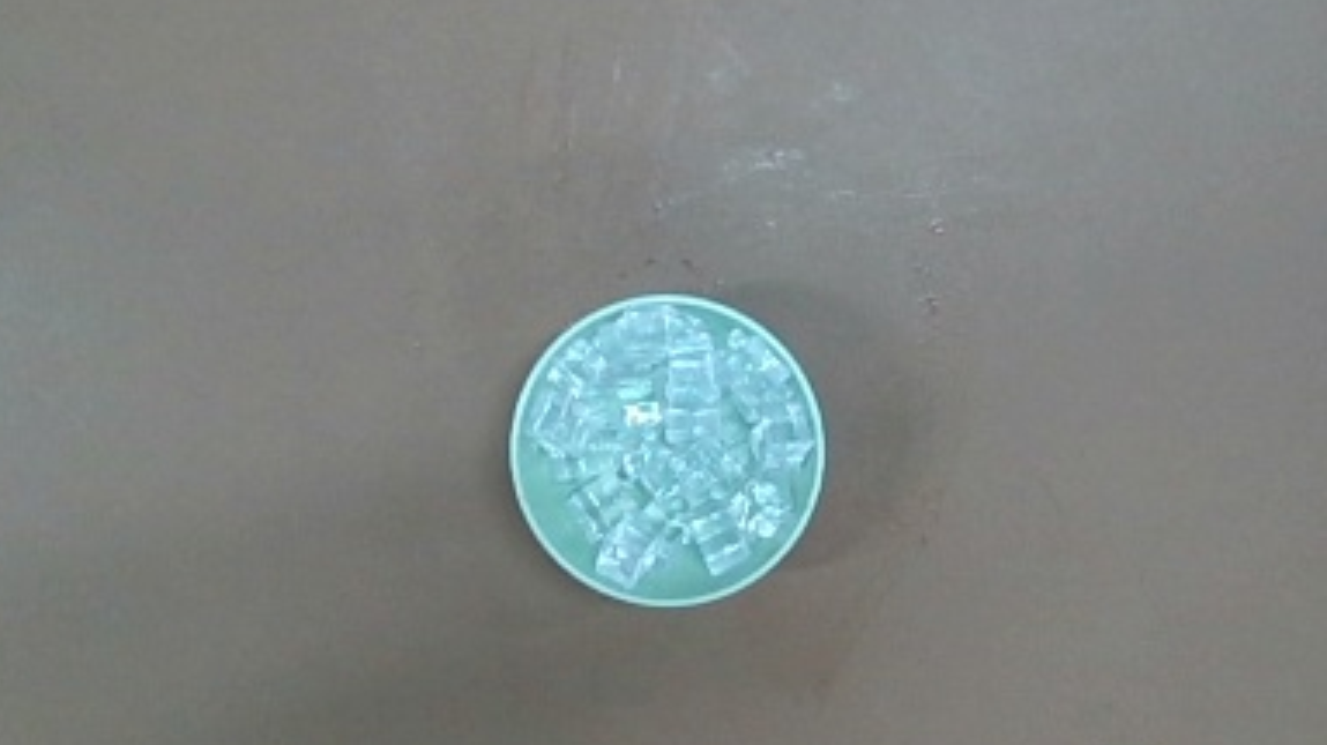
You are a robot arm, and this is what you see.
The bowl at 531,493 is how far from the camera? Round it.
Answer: 0.57 m
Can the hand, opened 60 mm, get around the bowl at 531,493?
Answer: no
